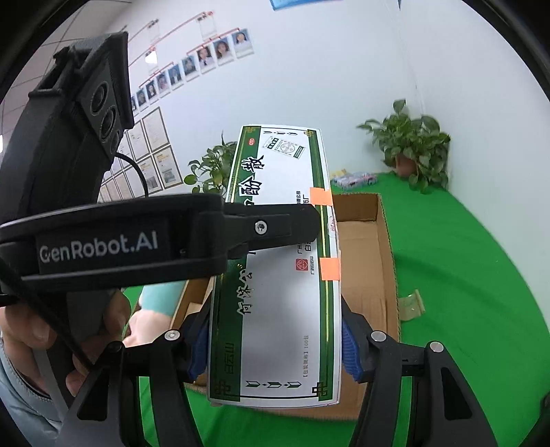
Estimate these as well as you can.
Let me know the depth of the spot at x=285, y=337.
8.7 centimeters
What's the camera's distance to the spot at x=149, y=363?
5.6 centimeters
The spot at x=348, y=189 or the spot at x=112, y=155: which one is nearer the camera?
The spot at x=112, y=155
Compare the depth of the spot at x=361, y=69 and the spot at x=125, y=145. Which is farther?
The spot at x=125, y=145
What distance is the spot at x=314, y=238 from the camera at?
10.7 centimeters
